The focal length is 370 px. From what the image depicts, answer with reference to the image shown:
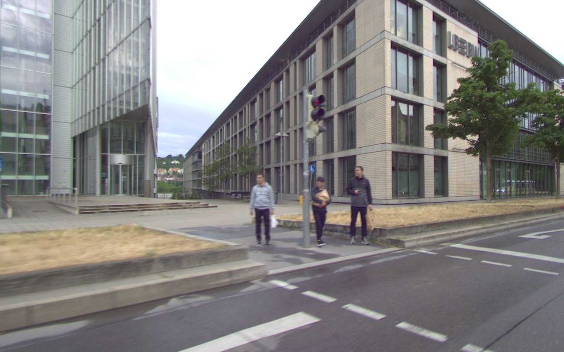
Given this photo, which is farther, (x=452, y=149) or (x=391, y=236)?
(x=452, y=149)

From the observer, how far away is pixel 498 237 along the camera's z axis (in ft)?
33.2

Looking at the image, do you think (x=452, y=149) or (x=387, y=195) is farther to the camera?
(x=452, y=149)

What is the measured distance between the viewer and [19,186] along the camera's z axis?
3300 cm

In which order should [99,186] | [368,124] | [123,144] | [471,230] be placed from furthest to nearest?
[123,144]
[99,186]
[368,124]
[471,230]

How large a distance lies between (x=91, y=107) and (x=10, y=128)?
12.8m

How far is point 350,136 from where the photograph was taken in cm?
3299

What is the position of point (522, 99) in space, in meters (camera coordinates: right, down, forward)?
(14.31, -4.36, 21.71)

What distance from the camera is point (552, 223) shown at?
13.7m

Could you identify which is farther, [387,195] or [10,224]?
[387,195]

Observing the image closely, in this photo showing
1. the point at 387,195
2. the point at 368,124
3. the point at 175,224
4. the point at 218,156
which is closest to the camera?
the point at 175,224

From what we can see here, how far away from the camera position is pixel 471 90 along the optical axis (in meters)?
20.9

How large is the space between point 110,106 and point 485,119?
26.0m

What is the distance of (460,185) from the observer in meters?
30.6

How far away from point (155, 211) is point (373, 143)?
14967mm

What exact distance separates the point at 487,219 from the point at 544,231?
159 centimetres

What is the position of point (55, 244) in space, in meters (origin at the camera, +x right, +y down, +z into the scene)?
(-3.76, 1.09, 6.16)

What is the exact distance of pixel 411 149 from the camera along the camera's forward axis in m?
26.0

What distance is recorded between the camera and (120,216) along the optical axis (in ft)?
55.0

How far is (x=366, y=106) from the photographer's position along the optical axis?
26518 millimetres

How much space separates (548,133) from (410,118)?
1386 centimetres

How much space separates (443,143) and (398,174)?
7323 mm

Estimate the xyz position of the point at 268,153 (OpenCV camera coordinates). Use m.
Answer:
(-1.80, -3.02, 51.47)
